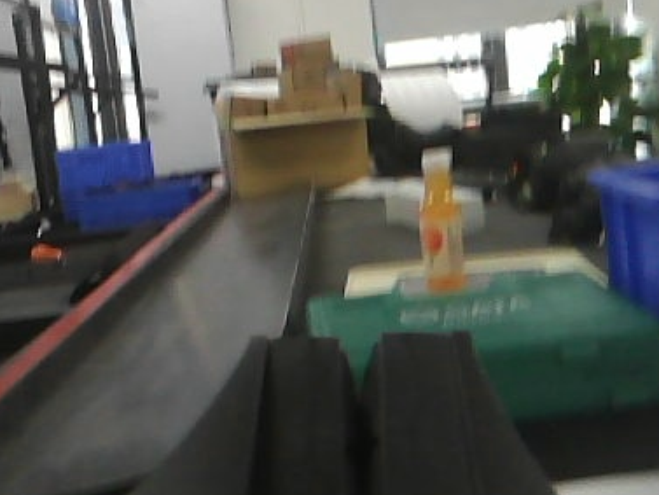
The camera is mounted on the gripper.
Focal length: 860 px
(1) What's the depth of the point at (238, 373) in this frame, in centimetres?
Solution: Approx. 11.7 centimetres
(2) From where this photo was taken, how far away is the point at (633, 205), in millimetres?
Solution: Approx. 993 millimetres
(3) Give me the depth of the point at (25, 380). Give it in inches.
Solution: Approx. 39.2 inches
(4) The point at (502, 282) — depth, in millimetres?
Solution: Approx. 1025 millimetres
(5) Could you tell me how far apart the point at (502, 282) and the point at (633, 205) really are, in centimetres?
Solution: Approx. 17.6 centimetres
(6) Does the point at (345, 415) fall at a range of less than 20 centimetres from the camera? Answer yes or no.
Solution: Yes
